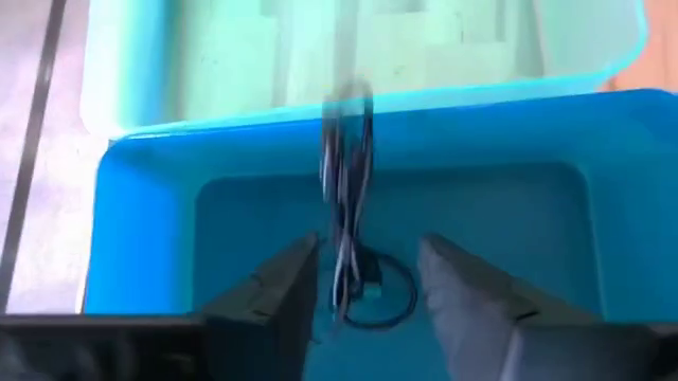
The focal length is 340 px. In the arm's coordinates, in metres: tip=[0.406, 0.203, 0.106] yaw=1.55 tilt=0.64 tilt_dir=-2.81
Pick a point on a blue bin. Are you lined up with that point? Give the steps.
Blue bin: pixel (535, 178)
Spot straight below the gripper: (400, 265)
Error right in the picture ≈ 0.075 m
Error up in the picture ≈ 0.047 m
Picture right, in the arm's axes = (cos(yaw), sin(yaw)) = (cos(1.55), sin(1.55)) = (0.021, 1.000)
Picture up, in the arm's axes = (-sin(yaw), cos(yaw)) = (-1.000, 0.021)
Move = error right × picture right + error up × picture up = 0.075 × (0.021, 1.000) + 0.047 × (-1.000, 0.021) = (-0.045, 0.076) m
Goal = tip + move = (0.406, 0.203) + (-0.045, 0.076) = (0.361, 0.279) m
Length of the move = √((-0.045)² + 0.076²) = 0.088 m
Lined up (within 0.02 m)? 0.088 ≥ 0.02, so no
